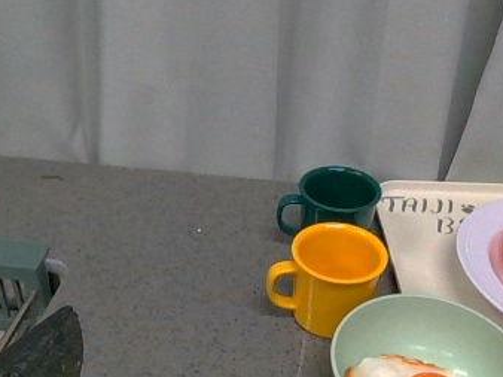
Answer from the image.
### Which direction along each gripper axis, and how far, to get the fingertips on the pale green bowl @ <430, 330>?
0.111 m to the right, 0.228 m down, 0.266 m forward

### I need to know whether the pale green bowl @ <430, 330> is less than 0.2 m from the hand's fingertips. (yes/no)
No

